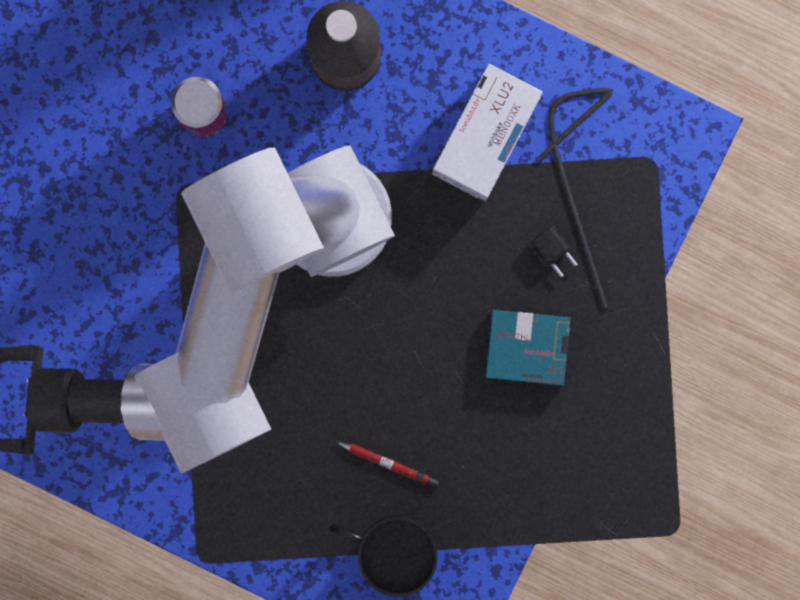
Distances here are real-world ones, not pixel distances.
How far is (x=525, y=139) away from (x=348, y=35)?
363 millimetres

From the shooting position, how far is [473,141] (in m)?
3.809

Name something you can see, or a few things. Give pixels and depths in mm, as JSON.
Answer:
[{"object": "box", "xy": [487, 132], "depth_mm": 3809}, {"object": "bottle", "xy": [344, 45], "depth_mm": 3642}]

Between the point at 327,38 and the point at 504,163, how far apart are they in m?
0.268

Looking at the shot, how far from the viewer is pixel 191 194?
10.999 ft

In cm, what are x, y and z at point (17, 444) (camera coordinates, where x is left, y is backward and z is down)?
(38.0, -357.6, 14.4)

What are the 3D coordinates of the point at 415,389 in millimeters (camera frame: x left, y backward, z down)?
(-17, -3880, 96)

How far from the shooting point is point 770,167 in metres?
4.686

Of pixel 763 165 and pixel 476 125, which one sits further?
pixel 763 165

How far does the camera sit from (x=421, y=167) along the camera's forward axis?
388.9cm

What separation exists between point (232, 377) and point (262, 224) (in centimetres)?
18.9

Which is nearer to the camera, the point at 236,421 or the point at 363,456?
the point at 236,421

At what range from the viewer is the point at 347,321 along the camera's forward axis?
3882 millimetres

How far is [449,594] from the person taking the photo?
387.2 cm

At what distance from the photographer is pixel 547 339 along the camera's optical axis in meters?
3.854

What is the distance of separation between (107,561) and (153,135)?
940 millimetres

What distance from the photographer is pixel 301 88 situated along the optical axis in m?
3.892
